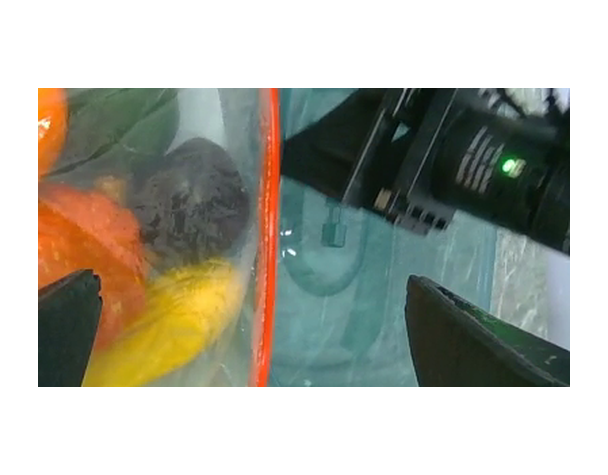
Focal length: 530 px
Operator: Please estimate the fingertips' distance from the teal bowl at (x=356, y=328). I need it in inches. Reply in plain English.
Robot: From the fingertips, the distance to the teal bowl at (x=356, y=328) comes to 13 inches.
